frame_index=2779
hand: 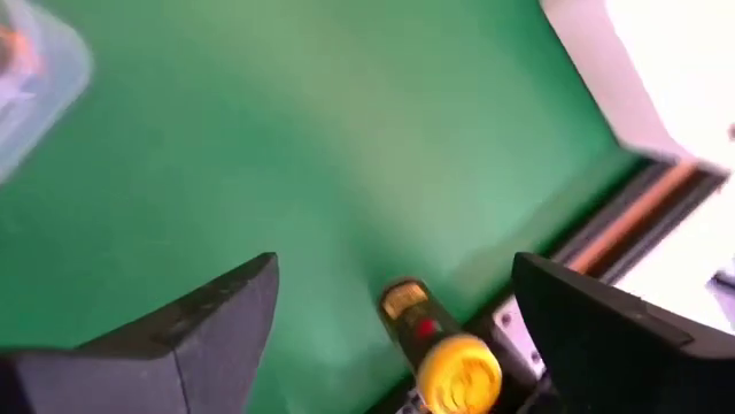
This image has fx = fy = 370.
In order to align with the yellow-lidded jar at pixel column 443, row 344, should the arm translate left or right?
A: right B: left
A
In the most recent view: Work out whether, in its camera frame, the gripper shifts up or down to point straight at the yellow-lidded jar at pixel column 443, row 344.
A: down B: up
A
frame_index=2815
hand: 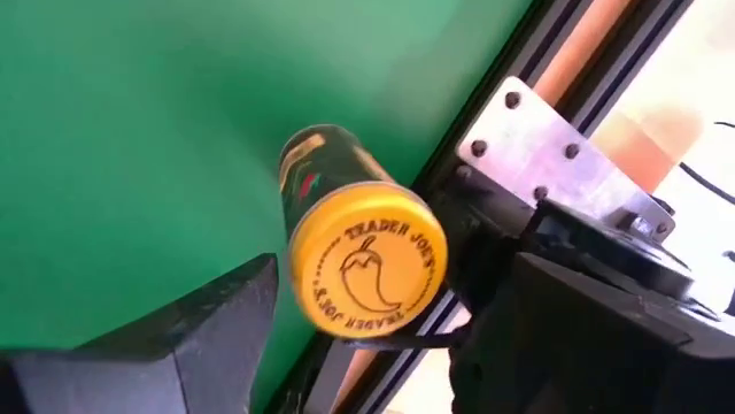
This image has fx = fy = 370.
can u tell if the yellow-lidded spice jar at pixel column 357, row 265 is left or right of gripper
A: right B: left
B
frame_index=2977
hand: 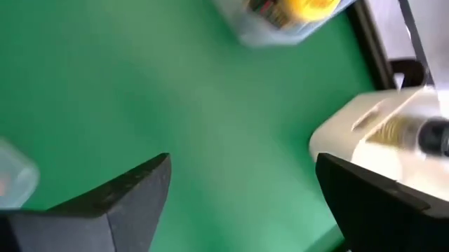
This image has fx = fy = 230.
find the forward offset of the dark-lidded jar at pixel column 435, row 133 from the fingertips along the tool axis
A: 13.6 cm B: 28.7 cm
A
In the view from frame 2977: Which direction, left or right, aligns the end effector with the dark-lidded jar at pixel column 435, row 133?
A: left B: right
B
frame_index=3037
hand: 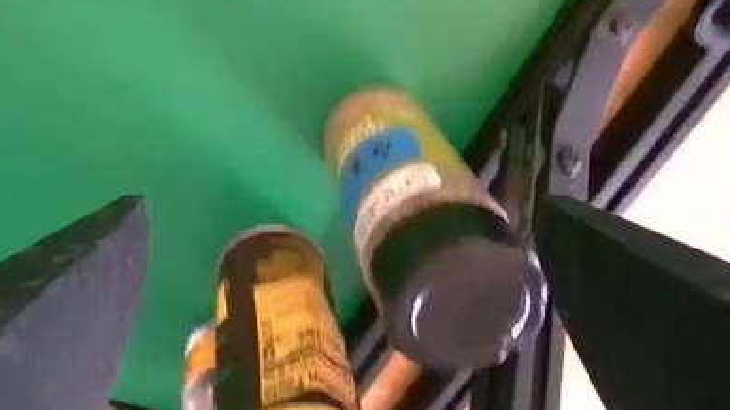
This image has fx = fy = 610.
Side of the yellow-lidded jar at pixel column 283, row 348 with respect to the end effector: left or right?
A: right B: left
B
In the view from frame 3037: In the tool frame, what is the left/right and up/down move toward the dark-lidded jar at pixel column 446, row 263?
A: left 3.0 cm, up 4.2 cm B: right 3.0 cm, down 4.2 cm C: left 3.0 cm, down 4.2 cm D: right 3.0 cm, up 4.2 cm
B
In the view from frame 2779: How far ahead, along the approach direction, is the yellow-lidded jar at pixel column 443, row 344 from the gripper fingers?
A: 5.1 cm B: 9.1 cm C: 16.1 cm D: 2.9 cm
B
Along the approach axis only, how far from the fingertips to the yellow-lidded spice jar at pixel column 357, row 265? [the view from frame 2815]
1.1 cm
